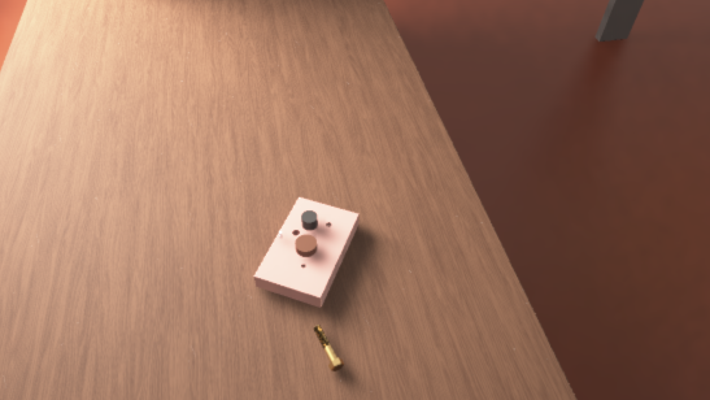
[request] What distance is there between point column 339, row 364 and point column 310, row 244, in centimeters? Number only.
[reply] 20
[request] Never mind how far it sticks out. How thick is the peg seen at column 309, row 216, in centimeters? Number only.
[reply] 3
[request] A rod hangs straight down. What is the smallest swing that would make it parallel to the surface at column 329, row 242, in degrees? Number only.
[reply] 90
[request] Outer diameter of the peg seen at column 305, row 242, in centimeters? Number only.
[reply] 4
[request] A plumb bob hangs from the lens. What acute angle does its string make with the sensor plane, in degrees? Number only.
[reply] 48
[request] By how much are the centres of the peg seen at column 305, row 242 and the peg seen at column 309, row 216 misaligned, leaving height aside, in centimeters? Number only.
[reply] 5
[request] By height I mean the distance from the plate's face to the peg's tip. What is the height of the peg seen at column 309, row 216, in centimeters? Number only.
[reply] 2
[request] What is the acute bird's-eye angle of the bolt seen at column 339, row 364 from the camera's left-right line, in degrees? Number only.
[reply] 63
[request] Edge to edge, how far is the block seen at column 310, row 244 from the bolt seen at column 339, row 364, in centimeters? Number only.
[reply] 4
